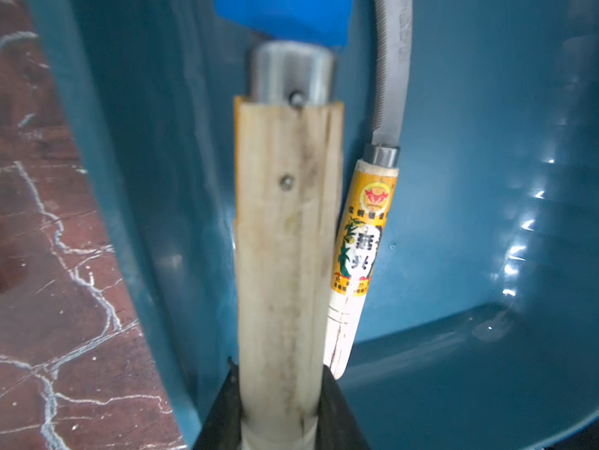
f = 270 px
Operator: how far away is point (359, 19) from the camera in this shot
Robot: Roughly 5.0 inches.
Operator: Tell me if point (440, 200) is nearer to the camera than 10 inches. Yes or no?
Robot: yes
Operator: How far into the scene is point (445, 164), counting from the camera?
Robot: Around 6.7 inches.
